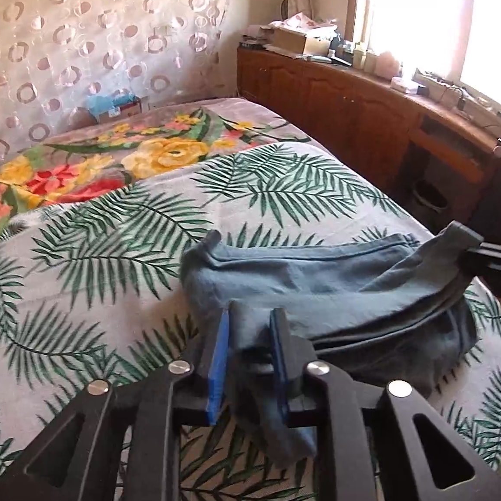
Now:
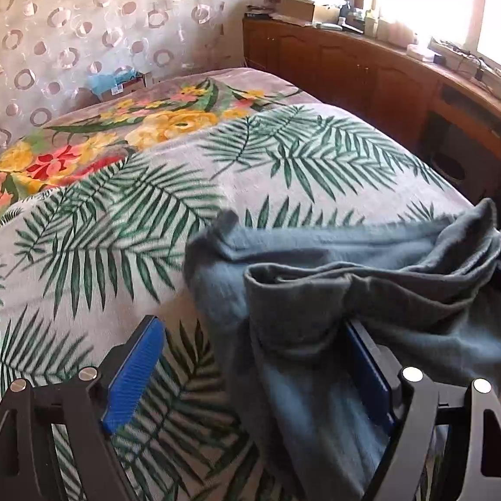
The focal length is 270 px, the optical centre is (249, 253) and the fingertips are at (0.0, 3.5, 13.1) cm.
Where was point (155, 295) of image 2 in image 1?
[156, 294]
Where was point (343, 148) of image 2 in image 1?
[312, 183]
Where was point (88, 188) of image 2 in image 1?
[98, 208]
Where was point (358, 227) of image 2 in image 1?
[316, 247]
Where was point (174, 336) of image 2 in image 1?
[170, 324]
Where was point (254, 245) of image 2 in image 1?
[233, 258]
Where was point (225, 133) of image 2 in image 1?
[214, 168]
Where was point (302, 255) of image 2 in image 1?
[269, 266]
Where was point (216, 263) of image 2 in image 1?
[204, 269]
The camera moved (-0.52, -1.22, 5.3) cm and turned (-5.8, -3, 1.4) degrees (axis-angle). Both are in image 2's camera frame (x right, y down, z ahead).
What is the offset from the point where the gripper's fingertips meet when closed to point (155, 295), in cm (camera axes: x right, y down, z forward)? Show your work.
Match in image 1: (156, 294)
Lens distortion: small
Corrected for the turn = (156, 294) rotated by (5.8, 3, -1.4) degrees = (173, 268)
Parallax in y = 268 − 295 = -27 px
Pixels from centre = 268 − 253 = 15 px
Depth = (focal length × move down − pixels from centre × move ahead) / parallax = (270 × (-1.22) − 15 × 5.3) / (-27) = (-329.4 − 79.5) / (-27) = -408.9 / (-27) = 15.1 cm
Right of the camera ≈ -5.6 cm
Down from the camera ≈ 2.5 cm
Offset = (right, down, depth) − fingertips = (-5.6, 2.5, 15.1) − (0.0, 3.5, 13.1) = (-5.6, -1.0, 2.0) cm
Between the fingers? no
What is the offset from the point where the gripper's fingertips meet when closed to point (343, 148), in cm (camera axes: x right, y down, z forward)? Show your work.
Match in image 1: (312, 183)
Lens distortion: too large to triangulate
Depth ≈ 24.7 cm
Right of the camera ≈ 9.5 cm
Down from the camera ≈ -10.7 cm
Offset = (right, down, depth) − fingertips = (9.5, -10.7, 24.7) − (0.0, 3.5, 13.1) = (9.5, -14.2, 11.6) cm
Between the fingers? no
